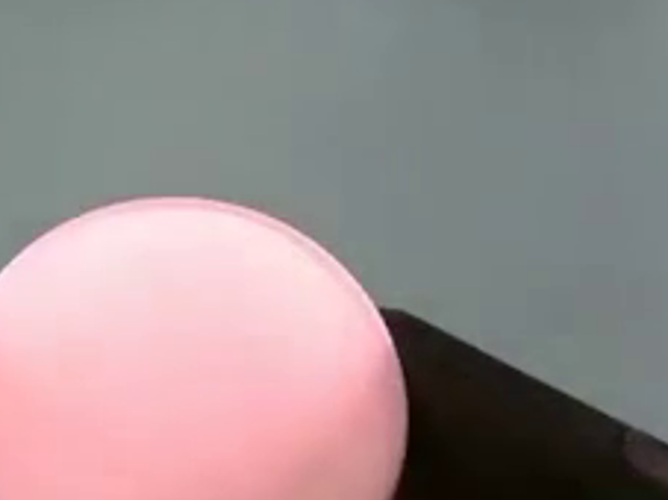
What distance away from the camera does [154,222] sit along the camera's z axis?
10.0cm

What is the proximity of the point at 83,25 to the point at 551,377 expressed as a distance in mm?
216

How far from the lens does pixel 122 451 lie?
0.087 metres

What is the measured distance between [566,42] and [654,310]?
119mm

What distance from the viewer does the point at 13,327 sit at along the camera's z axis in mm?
91

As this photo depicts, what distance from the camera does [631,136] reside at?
383 millimetres

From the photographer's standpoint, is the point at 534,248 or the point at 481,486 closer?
the point at 481,486

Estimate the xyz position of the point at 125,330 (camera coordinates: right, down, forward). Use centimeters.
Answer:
(-2.0, 0.8, 9.2)

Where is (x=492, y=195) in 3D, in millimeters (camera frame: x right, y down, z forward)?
(53, -20, 358)

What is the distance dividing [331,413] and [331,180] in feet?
0.858

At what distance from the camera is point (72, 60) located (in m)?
0.362

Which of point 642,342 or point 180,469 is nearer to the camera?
point 180,469

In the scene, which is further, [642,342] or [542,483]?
[642,342]

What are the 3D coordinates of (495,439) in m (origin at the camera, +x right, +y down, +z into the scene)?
(0.012, 0.015, 0.083)

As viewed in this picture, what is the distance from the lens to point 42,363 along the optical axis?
90 millimetres

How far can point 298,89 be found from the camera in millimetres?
371

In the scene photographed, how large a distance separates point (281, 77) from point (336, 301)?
284 mm

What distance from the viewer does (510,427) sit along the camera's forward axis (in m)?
0.082

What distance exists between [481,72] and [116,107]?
142mm

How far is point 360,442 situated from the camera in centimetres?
9.2
